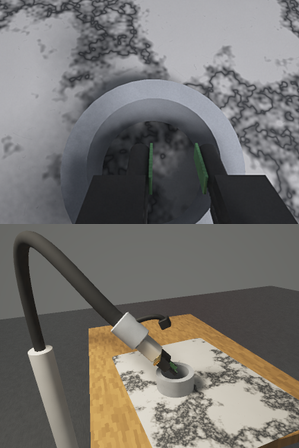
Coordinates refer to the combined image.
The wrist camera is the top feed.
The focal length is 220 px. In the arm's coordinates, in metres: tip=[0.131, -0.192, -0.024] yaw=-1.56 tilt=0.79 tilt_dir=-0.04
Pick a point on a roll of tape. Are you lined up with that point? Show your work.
Roll of tape: at (135, 110)
Going straight down, the gripper lands at: (164, 162)
Error right in the image ≈ -0.023 m
Error up in the image ≈ 0.032 m
Image right, in the arm's axes = (cos(yaw), sin(yaw)) = (cos(-1.56), sin(-1.56)) = (0.011, -1.000)
Image up, in the arm's axes = (-sin(yaw), cos(yaw)) = (1.000, 0.011)
Move = error right × image right + error up × image up = -0.023 × (0.011, -1.000) + 0.032 × (1.000, 0.011) = (0.032, 0.023) m
New position = tip + move = (0.131, -0.192) + (0.032, 0.023) = (0.163, -0.169) m
Distance to move = √(0.032² + 0.023²) = 0.039 m
Lined up (within 0.02 m)? 0.039 ≥ 0.02, so no
